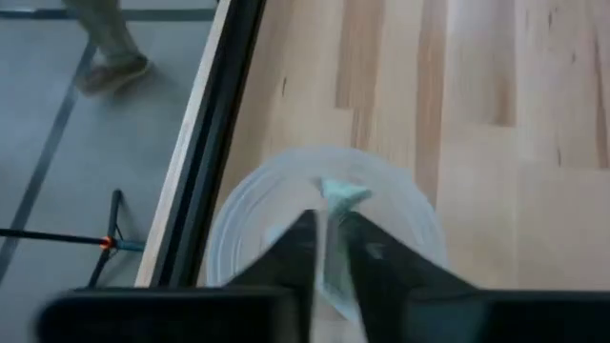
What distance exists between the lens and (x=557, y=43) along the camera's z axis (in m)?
0.201

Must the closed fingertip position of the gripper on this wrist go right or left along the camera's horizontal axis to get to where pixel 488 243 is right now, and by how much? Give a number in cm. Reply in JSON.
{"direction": "right", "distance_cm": 9.3}

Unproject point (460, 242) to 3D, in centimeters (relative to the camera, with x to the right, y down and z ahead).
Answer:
(8.9, 4.0, 17.8)

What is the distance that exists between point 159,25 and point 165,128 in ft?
1.737

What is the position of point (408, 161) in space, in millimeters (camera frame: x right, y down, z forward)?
(65, -8, 198)

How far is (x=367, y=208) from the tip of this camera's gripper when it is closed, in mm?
42

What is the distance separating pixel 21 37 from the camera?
1.570 m

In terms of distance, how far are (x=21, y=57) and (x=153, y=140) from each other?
993 millimetres

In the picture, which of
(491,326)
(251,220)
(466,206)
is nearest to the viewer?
(491,326)

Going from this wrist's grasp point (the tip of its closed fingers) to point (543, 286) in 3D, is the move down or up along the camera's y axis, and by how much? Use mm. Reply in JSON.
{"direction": "down", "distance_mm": 41}

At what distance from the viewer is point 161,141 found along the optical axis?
1.186 metres

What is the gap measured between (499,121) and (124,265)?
1182mm

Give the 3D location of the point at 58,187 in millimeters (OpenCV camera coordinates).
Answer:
(-997, 52, 1223)

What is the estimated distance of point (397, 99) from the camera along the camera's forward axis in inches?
8.36

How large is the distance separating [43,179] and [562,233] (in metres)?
1.634

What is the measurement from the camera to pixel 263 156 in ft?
0.720

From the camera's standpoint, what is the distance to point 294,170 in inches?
6.26

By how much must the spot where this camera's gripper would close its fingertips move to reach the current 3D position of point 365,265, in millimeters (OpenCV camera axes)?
(5, 5, -28)

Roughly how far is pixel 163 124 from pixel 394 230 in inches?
49.07

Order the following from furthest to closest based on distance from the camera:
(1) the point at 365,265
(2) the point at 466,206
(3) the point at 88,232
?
(3) the point at 88,232, (2) the point at 466,206, (1) the point at 365,265

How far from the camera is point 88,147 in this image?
1.252 metres

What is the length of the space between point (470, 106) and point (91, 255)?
1.286 metres

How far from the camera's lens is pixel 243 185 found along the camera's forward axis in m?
0.157

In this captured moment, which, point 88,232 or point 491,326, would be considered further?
point 88,232

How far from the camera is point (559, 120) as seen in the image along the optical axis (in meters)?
0.187

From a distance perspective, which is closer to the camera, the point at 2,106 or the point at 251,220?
the point at 251,220

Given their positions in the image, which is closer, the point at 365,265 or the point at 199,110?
the point at 365,265
